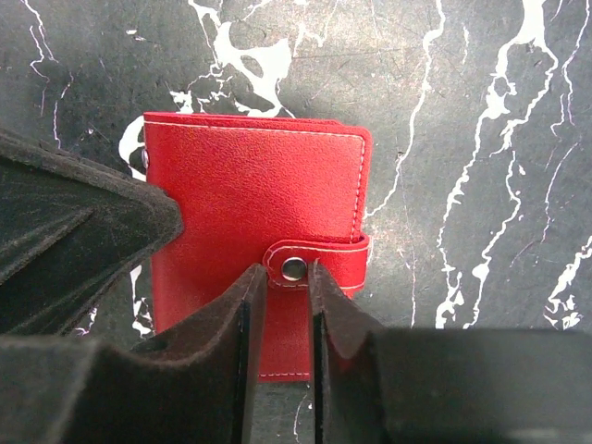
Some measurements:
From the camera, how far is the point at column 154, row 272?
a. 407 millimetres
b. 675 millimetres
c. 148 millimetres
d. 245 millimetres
c. 148 millimetres
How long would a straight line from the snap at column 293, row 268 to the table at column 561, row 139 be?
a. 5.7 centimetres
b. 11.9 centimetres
b. 11.9 centimetres
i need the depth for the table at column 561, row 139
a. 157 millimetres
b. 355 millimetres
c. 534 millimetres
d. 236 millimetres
a. 157 millimetres
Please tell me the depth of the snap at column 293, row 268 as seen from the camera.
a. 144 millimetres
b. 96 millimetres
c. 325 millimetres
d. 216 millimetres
a. 144 millimetres
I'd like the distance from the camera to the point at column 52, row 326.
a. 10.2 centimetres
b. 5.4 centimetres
a. 10.2 centimetres
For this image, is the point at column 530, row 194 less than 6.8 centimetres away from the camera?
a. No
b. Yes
a. No
